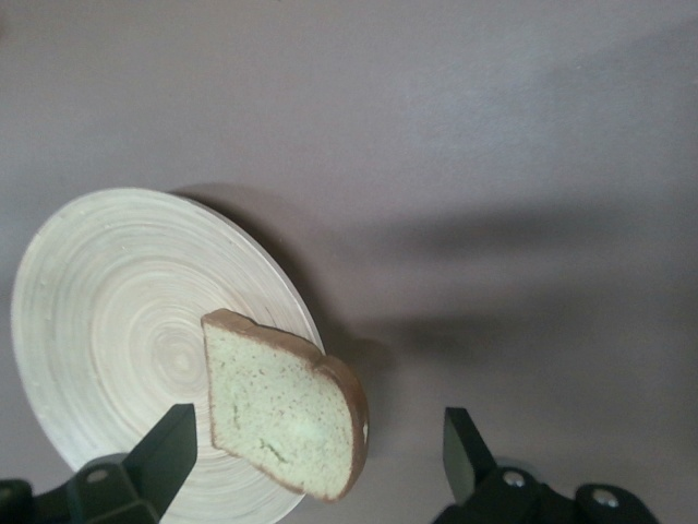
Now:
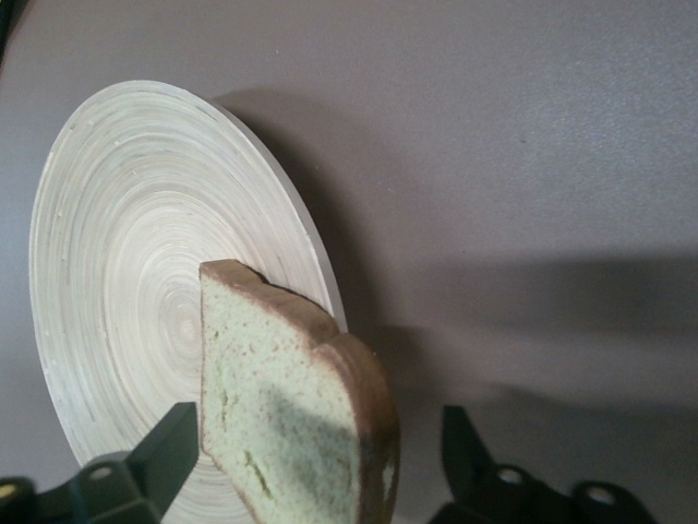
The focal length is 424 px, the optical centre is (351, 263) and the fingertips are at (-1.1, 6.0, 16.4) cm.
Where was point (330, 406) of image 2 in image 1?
[329, 399]
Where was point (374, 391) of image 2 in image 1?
[353, 386]
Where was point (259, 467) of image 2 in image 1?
[273, 446]
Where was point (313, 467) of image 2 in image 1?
[319, 436]
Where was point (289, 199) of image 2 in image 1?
[275, 271]
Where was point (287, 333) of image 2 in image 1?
[293, 361]
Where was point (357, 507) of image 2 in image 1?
[352, 449]
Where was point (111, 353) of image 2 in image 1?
[105, 390]
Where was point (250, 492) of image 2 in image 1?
[268, 464]
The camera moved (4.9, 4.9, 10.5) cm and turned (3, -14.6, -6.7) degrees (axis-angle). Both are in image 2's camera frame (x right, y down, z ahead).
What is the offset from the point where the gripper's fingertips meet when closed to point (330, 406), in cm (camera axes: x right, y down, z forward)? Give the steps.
In image 1: (329, 399)
Lens distortion: small
With the camera's turn undone = (329, 399) rotated by (-3, 14.6, 6.7) degrees = (421, 429)
Parallax in x = 421 - 330 = 91 px
Pixels from centre = 421 - 351 = 70 px
Depth = (focal length * move right - pixels from centre * move ahead) / parallax = (424 * 4.9 - 70 * 10.5) / 91 = (2077.6 - 735) / 91 = 1342.6 / 91 = 14.8 cm
Right of the camera = (x - centre x) * depth / focal length = (330 - 351) * 14.8 / 424 = -0.7 cm
Down from the camera = (y - centre y) * depth / focal length = (406 - 263) * 14.8 / 424 = 5.0 cm
Offset = (right, down, depth) - fingertips = (-0.7, 5.0, 14.8) - (-1.1, 6.0, 16.4) = (0.4, -1.0, -1.6) cm
Between the fingers? maybe
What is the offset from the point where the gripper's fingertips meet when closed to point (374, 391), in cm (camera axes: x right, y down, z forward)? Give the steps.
In image 1: (353, 386)
Lens distortion: small
With the camera's turn undone = (353, 386) rotated by (-3, 14.6, 6.7) degrees = (448, 421)
Parallax in x = 448 - 374 = 74 px
Pixels from centre = 448 - 351 = 97 px
Depth = (focal length * move right - pixels from centre * move ahead) / parallax = (424 * 4.9 - 97 * 10.5) / 74 = (2077.6 - 1018.5) / 74 = 1059.1 / 74 = 14.3 cm
Right of the camera = (x - centre x) * depth / focal length = (374 - 351) * 14.3 / 424 = 0.8 cm
Down from the camera = (y - centre y) * depth / focal length = (391 - 263) * 14.3 / 424 = 4.3 cm
Offset = (right, down, depth) - fingertips = (0.8, 4.3, 14.3) - (-1.1, 6.0, 16.4) = (1.9, -1.7, -2.1) cm
Between the fingers? no
